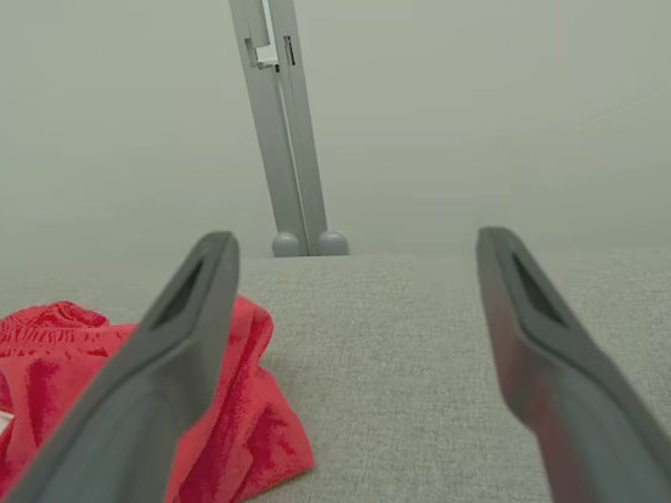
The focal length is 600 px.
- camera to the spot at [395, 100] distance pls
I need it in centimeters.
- 70.8 cm
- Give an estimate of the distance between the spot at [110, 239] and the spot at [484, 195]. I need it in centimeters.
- 54.8 cm
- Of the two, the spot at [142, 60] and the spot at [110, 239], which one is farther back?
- the spot at [110, 239]
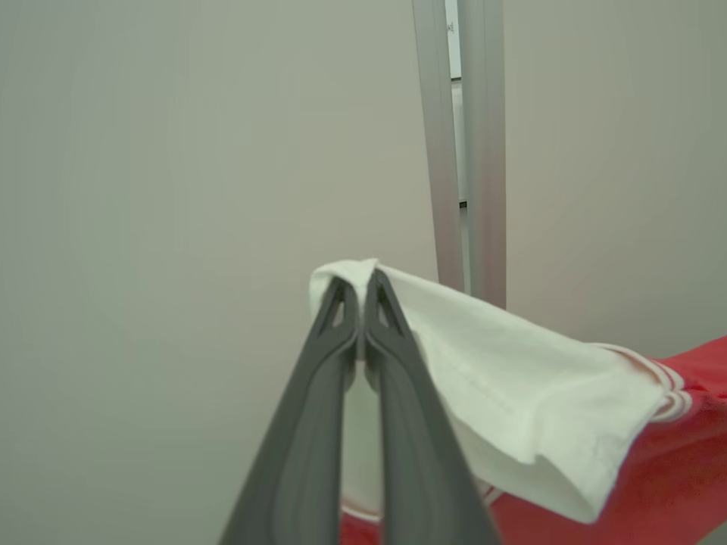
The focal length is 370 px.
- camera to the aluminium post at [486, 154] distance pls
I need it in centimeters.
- 37.0 cm
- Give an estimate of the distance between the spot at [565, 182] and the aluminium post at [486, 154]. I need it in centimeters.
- 9.4 cm
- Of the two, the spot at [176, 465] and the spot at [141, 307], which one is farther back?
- the spot at [176, 465]
